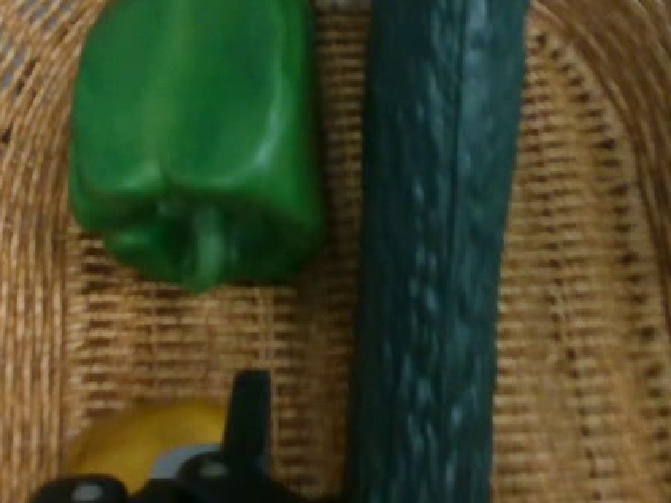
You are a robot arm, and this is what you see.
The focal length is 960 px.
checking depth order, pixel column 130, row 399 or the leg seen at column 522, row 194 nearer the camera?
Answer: No leg in view, so I can't say.
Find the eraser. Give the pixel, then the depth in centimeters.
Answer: I don't see an eraser.
